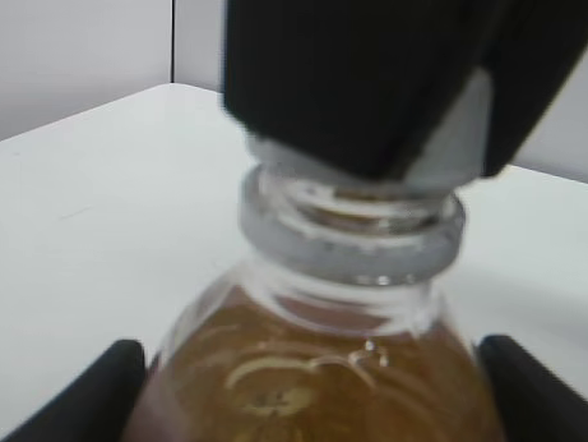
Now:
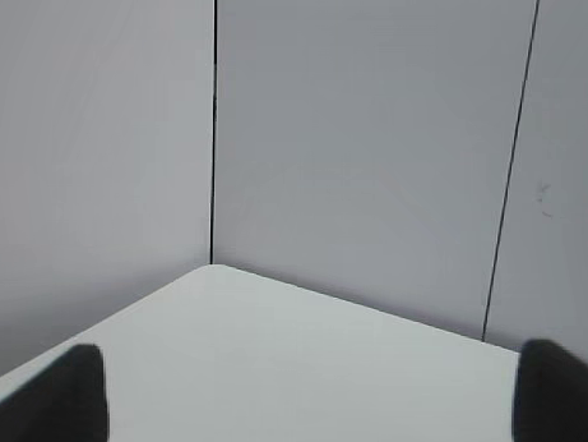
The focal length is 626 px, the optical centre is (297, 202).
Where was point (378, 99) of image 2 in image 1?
out of view
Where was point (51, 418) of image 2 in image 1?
on the gripper
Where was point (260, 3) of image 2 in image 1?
out of view
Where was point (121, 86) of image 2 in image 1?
out of view
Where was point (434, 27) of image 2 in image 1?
out of view
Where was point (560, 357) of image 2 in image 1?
on the gripper
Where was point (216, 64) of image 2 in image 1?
out of view
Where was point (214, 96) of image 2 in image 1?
out of view
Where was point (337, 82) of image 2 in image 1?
out of view
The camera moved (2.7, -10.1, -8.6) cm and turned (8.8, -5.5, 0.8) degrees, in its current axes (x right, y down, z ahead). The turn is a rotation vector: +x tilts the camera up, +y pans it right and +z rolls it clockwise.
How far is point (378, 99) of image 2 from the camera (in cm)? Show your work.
In image 1: out of view, so can't triangulate
Estimated depth ~ 64.1 cm
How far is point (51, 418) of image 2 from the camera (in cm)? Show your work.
In image 1: it moves with the camera, so can't triangulate
Estimated depth ~ 9.6 cm
